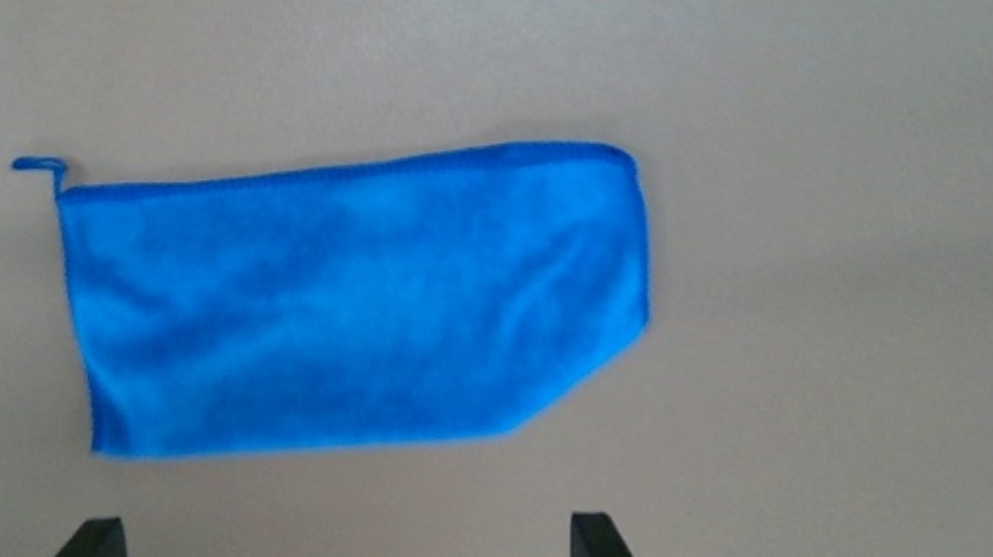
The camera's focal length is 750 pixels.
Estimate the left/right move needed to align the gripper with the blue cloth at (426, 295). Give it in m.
Right: 0.027 m
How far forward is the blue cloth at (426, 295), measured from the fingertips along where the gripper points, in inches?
About 9.1 in
